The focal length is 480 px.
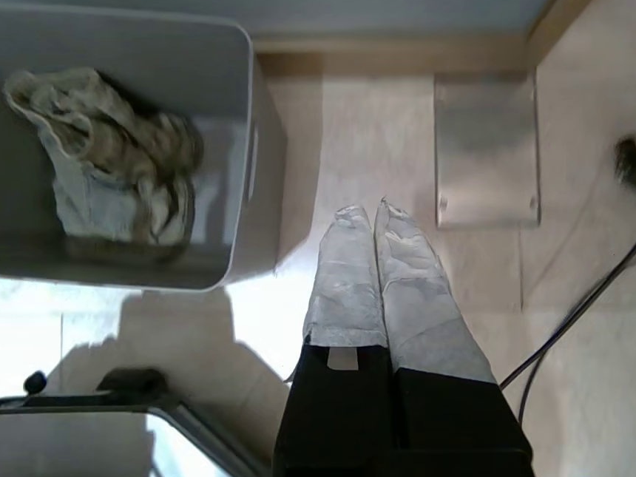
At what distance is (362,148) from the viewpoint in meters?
0.744

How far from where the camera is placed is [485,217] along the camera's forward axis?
716 mm

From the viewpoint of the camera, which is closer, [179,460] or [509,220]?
[179,460]

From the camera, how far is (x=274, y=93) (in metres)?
0.765

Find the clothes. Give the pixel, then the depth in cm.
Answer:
(109,164), 61.2 cm

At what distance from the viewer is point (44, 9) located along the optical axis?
18.67 inches

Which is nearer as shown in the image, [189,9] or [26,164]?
[189,9]

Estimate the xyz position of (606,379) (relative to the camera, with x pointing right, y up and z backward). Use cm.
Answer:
(43.1, -21.1, -68.7)

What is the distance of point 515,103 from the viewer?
720 millimetres

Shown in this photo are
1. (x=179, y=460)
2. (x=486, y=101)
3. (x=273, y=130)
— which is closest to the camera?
(x=179, y=460)

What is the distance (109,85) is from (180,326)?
363 millimetres

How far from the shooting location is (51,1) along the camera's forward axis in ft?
1.795

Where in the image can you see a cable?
(634, 253)

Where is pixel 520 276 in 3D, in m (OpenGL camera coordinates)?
(0.307, -0.059, -0.708)

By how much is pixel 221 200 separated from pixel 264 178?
0.715ft

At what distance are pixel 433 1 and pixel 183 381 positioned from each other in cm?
63.2

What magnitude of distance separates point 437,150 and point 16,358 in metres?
0.738

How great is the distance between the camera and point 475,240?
2.352 ft

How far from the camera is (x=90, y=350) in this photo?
756 mm
